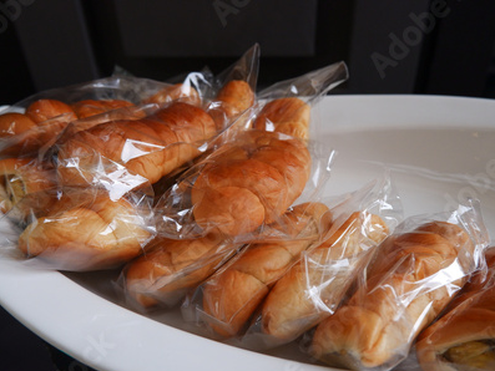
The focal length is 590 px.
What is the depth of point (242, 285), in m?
0.338
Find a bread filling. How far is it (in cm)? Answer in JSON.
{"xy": [493, 356], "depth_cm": 29.8}
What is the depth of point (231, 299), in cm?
33.6
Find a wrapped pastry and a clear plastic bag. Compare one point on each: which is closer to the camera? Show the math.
Wrapped pastry: pixel (399, 295), depth ≈ 31.4 cm
Clear plastic bag: pixel (254, 166), depth ≈ 37.3 cm
Compare the depths: 31.4 < 37.3
Closer: wrapped pastry
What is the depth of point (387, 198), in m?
0.400
